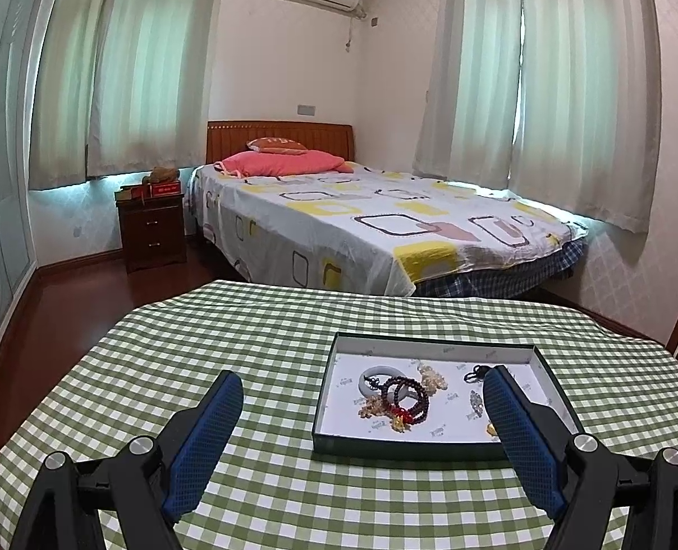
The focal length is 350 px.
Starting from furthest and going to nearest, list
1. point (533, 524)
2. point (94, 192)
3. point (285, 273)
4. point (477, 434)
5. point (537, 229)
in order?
point (94, 192) > point (537, 229) > point (285, 273) > point (477, 434) > point (533, 524)

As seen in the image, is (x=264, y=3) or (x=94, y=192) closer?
(x=94, y=192)

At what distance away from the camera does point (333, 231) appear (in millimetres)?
958

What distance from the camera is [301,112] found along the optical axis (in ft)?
8.875

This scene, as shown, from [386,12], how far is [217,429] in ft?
10.822

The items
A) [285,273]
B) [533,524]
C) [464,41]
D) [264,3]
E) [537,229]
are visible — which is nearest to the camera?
[533,524]

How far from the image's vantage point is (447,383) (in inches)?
18.00

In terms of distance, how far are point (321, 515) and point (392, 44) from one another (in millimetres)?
3076

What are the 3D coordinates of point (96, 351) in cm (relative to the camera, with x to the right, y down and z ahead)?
(-41.4, 12.5, 46.7)

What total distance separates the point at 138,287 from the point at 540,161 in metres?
2.416

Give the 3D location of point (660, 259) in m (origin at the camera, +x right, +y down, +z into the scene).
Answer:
(1.638, -0.091, 1.187)

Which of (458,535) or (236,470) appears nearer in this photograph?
(458,535)

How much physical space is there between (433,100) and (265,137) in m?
1.303

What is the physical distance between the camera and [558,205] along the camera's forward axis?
61.85 inches

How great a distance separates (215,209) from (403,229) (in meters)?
1.229

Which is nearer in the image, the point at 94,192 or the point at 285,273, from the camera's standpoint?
the point at 285,273

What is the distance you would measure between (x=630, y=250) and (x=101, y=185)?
328.8cm

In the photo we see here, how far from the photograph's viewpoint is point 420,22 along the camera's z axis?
212.1 centimetres

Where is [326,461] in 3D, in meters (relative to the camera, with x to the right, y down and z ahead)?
(-0.017, 0.202, 0.334)

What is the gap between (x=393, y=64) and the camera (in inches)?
96.46

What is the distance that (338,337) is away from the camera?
51.9 centimetres

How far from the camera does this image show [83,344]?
123.6 cm

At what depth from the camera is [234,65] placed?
2.233 meters
